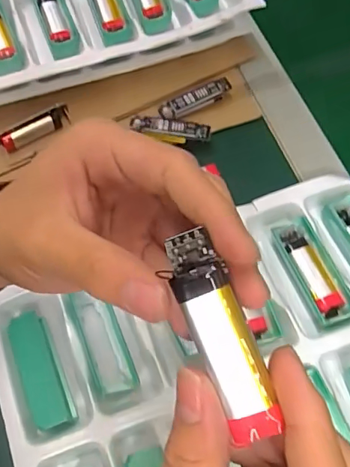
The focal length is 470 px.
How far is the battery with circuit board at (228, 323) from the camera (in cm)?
15.0
